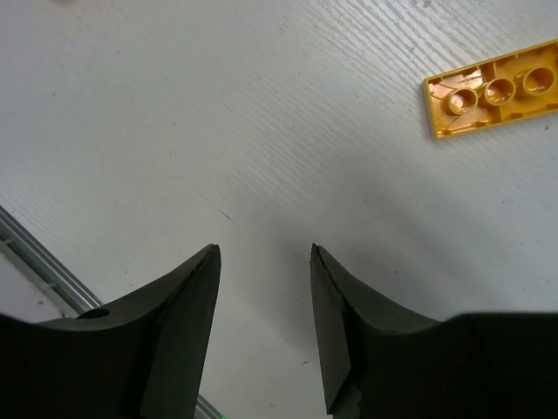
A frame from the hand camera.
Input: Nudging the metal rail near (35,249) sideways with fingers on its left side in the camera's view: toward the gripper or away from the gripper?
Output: Toward the gripper.
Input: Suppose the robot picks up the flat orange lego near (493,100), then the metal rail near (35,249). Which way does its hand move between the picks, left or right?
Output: Left.
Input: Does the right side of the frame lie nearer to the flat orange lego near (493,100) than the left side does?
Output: Yes.
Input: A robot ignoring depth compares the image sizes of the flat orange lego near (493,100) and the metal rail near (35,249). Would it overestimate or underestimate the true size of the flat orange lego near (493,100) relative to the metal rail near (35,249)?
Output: Overestimate.
